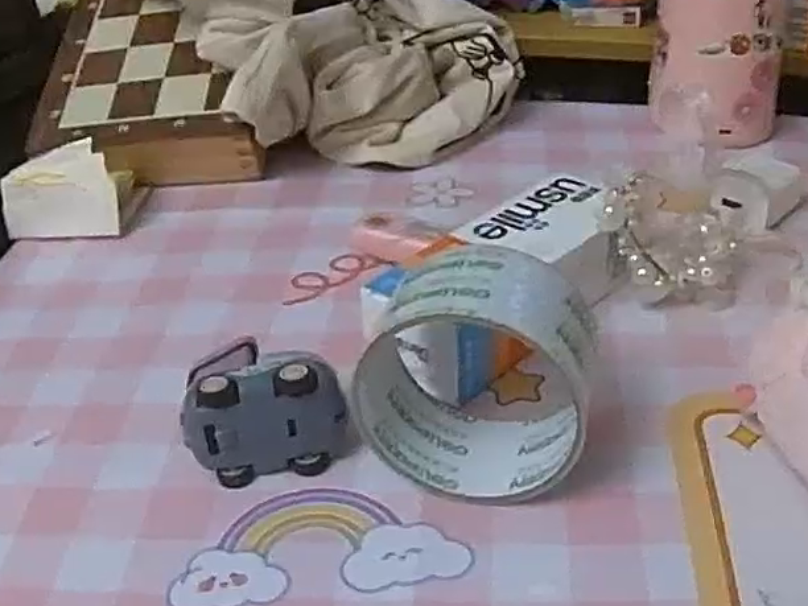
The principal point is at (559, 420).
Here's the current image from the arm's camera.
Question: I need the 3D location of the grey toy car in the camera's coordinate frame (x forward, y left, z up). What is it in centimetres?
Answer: 34.9, 10.4, 1.0

